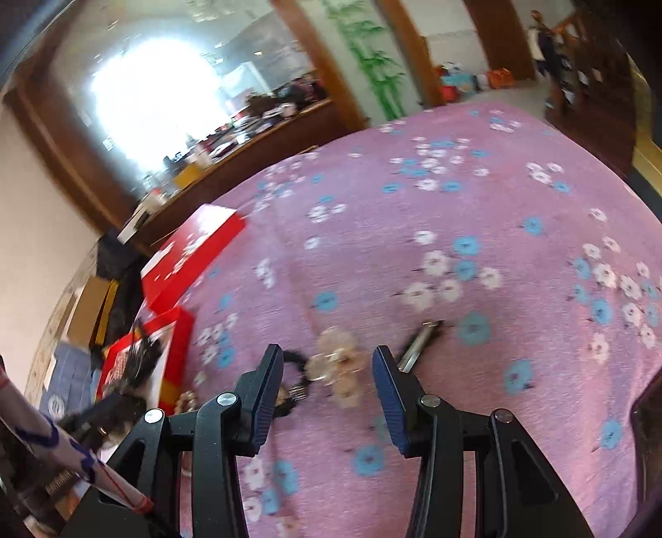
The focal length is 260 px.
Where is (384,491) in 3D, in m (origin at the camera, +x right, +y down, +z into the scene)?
(0.035, 0.124, 0.113)

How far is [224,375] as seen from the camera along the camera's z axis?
23.3 cm

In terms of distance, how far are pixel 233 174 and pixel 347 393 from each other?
2.470 feet

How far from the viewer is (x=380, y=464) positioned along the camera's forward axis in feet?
0.416

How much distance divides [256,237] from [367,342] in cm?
26.9

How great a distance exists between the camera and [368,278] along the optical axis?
0.228m

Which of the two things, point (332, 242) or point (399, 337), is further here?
point (332, 242)

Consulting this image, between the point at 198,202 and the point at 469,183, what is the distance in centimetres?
84.4

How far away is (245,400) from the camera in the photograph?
78mm

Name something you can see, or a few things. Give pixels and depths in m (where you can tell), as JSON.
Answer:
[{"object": "pale flower-shaped hair clip", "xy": [337, 364], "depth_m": 0.172}, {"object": "black hair tie", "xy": [292, 373]}, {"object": "dark metal clip", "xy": [420, 337], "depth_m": 0.164}]

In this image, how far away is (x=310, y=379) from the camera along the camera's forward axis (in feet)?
0.622

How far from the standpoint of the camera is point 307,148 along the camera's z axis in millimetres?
657

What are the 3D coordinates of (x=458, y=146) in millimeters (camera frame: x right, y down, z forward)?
(193, -205, 296)

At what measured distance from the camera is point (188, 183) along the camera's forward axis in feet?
2.394

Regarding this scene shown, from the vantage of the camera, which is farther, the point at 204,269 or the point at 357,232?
the point at 204,269

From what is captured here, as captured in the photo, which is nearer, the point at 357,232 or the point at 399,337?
the point at 399,337

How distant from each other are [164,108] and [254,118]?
48.7 centimetres

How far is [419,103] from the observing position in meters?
0.629
